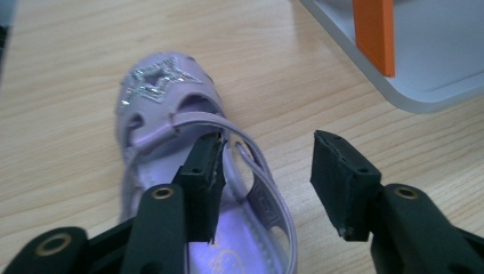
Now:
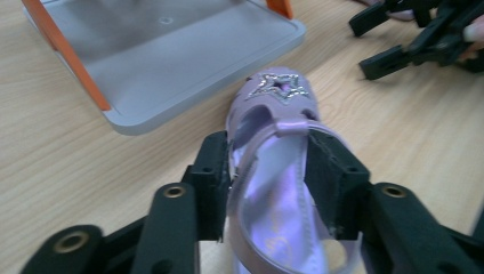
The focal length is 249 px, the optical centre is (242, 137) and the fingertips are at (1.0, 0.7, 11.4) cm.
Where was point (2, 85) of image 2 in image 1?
[261, 28]
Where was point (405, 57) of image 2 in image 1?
out of view
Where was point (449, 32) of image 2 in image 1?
out of view
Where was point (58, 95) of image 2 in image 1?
[316, 48]
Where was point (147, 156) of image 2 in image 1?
[437, 143]
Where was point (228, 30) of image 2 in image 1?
out of view
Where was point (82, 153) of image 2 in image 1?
[357, 119]
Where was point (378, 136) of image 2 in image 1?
out of view
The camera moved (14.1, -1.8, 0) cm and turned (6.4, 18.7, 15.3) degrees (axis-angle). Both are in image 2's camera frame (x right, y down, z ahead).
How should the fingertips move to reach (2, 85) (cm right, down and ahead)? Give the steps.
In image 1: (261, 28)
Lens distortion: small
With the camera's turn undone = (261, 28) rotated by (-6.4, -18.7, -15.3) degrees = (154, 65)
Shift in x = 154 - 2 = 152 px
Pixels from centre = 154 - 242 = -88 px
Depth = (focal length · move right - pixels from centre · move ahead) / shift = (249 · 14.1 - (-88) · 0) / 152 = (3510.9 - 0) / 152 = 3510.9 / 152 = 23.1 cm
Right of the camera ≈ -22.4 cm
Down from the camera ≈ -4.9 cm
From the fingertips = (right, down, depth) - fingertips = (-22.4, -4.9, 23.1) - (1.0, 0.7, 11.4) = (-23.4, -5.6, 11.7) cm
Would closing now pinch that exact spot? no
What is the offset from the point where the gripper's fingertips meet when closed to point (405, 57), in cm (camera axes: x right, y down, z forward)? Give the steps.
In image 1: out of view, so can't triangulate
Depth by eye ≈ 22.9 cm
Right of the camera ≈ 15.2 cm
Down from the camera ≈ -7.4 cm
From the fingertips = (right, down, depth) - fingertips = (15.2, -7.4, 22.9) - (1.0, 0.7, 11.4) = (14.2, -8.1, 11.5) cm
Would closing now pinch that exact spot? no
